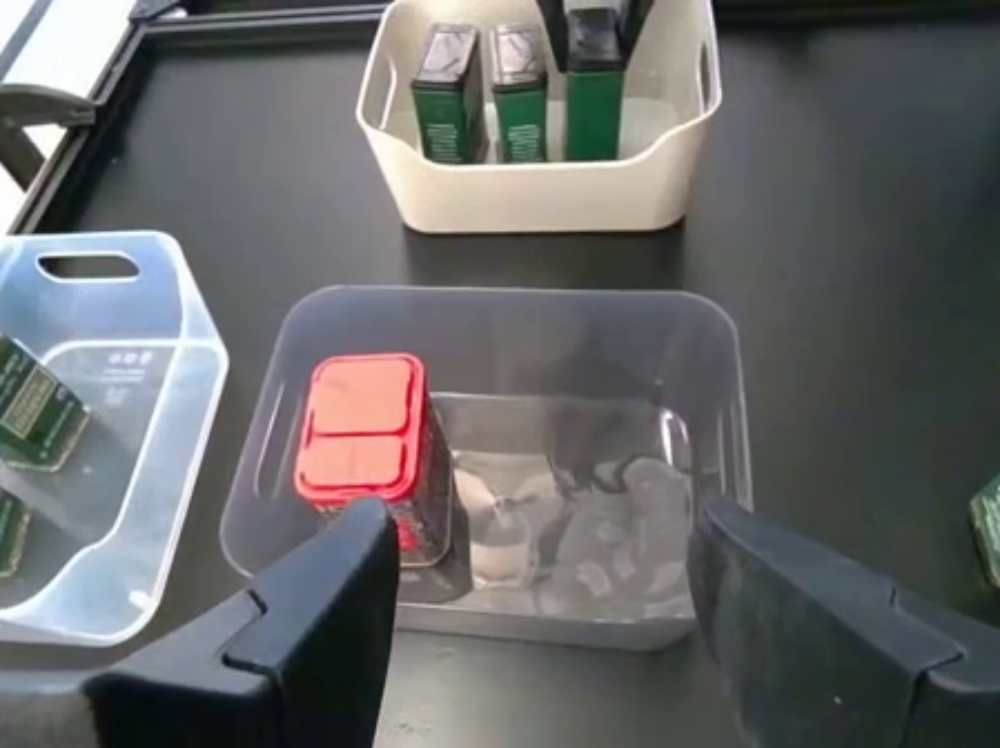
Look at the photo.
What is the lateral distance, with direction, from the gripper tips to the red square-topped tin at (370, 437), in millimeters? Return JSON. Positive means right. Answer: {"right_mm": -51}
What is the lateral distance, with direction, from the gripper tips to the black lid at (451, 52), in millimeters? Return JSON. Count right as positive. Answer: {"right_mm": -25}
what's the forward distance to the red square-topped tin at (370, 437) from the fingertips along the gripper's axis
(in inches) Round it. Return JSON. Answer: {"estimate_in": 6}
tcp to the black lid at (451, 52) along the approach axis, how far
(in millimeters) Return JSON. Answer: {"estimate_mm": 359}
